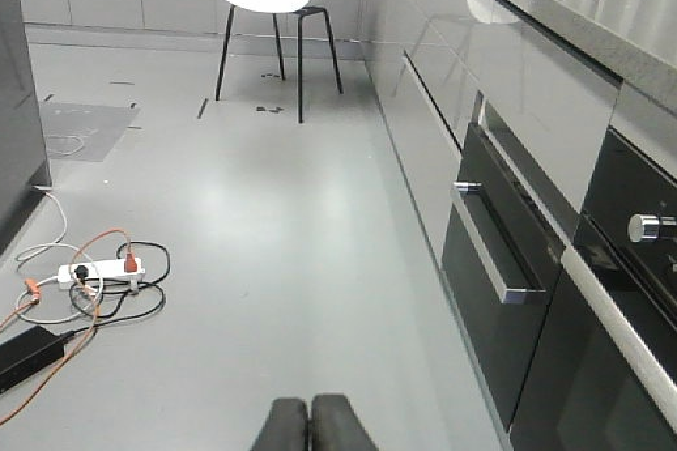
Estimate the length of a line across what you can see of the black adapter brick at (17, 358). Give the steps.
Physical size ≈ 9.6 cm
Opposite edges: (7, 341), (28, 377)
Size in pixels = √((28 − 7)² + (377 − 341)²) = 42 px
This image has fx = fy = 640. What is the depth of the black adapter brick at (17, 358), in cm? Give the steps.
Distance from the camera = focal length × physical size ÷ size in pixels = 640 × 9.6 ÷ 42 = 146.3 cm
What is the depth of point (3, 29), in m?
1.768
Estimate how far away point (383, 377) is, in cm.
149.3
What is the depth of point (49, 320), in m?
1.586
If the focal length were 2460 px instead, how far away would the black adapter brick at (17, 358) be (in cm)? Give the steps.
Distance from the camera = focal length × physical size ÷ size in pixels = 2460 × 9.6 ÷ 42 = 562.3 cm
